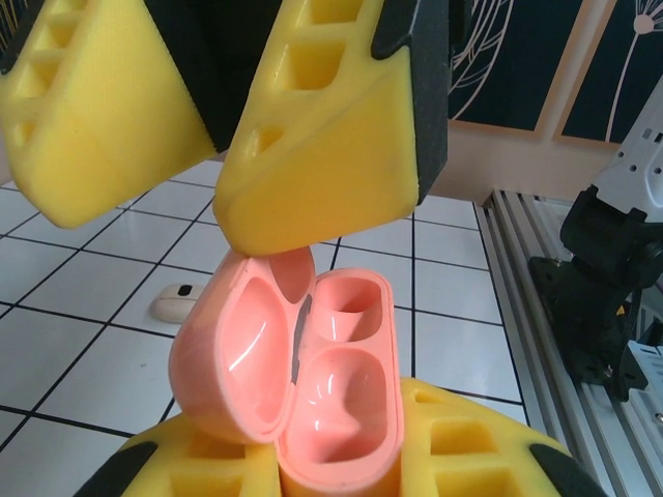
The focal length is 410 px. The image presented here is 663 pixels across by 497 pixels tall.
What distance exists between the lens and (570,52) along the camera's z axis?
60.0 centimetres

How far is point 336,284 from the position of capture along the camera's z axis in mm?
95

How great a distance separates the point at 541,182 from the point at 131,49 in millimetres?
748

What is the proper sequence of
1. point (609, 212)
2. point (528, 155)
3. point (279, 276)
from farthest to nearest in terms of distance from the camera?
point (528, 155) → point (609, 212) → point (279, 276)

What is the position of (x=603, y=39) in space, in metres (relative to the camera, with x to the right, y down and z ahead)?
(0.395, -0.305, 0.585)

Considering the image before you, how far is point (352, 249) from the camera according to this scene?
54.1cm

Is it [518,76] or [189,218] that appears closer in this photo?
[189,218]

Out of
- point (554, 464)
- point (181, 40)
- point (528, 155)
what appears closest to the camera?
point (554, 464)

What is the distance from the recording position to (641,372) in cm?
39.9

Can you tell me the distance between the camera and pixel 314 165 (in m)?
0.066

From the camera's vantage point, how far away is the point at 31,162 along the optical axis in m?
0.081

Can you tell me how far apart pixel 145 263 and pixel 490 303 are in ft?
1.333

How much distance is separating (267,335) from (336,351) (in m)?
0.014

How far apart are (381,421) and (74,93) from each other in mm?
89

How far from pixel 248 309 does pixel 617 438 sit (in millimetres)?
412

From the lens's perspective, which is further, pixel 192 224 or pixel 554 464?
pixel 192 224

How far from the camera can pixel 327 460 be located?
0.211ft

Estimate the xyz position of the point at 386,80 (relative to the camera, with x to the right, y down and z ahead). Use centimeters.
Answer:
(0.9, -2.6, 6.2)

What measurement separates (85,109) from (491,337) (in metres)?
0.428

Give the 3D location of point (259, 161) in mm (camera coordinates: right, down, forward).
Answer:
(-11, -14, 65)

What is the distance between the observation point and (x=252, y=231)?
69mm

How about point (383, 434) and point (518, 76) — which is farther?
point (518, 76)

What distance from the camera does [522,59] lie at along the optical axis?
61.6cm
